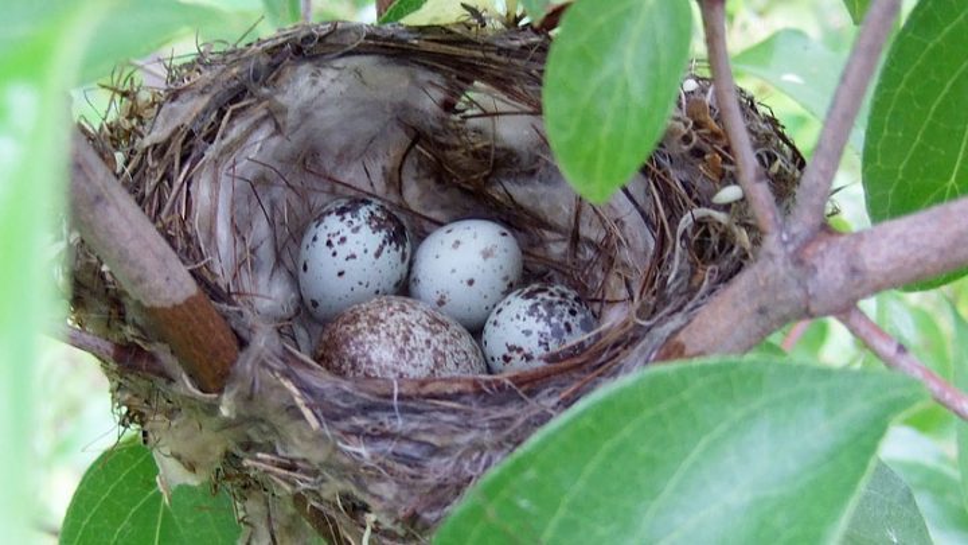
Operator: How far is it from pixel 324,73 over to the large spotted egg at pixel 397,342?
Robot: approx. 3.7 cm
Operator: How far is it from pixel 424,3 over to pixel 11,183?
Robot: approx. 10.3 cm
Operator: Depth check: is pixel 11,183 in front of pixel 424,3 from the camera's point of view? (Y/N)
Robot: Y
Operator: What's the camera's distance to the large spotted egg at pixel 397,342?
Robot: approx. 21.1 cm
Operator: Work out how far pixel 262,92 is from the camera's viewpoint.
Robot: approx. 21.3 cm
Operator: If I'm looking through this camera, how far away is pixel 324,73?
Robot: approx. 21.9 cm
